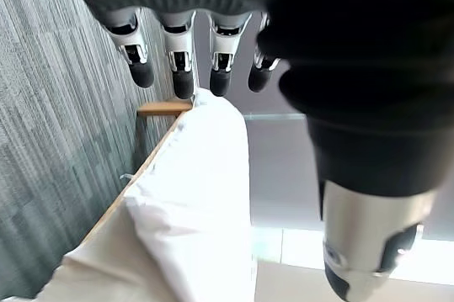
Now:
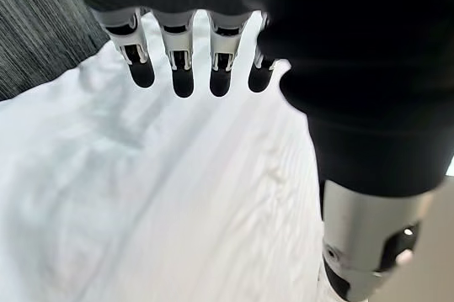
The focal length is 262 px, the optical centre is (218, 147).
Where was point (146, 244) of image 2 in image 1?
out of view
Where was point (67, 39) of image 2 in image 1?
[53, 169]
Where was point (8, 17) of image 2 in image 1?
[14, 158]
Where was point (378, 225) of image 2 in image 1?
on the gripper
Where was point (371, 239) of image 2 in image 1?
on the gripper
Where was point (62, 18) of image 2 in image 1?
[53, 154]
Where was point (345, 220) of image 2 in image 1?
on the gripper
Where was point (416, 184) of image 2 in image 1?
on the gripper
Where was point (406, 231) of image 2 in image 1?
on the gripper
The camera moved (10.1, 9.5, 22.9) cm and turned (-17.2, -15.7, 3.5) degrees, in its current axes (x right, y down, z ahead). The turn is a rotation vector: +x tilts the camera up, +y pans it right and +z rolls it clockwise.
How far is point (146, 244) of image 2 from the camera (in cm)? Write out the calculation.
Same point in image 1: out of view, so can't triangulate
Depth by eye ≈ 21.1 cm
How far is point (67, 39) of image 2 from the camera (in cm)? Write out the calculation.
Same point in image 1: (53, 169)
Lens distortion: small
Corrected for the turn = (53, 169) rotated by (17.2, 15.7, -3.5) degrees = (138, 98)
Parallax in x = 138 - 67 = 71 px
Pixels from centre = 138 - 218 = -80 px
Depth = (focal length * move right - pixels from centre * move ahead) / parallax = (262 * 10.1 - (-80) * 22.9) / 71 = (2646.2 - (-1832)) / 71 = 4478.2 / 71 = 63.1 cm
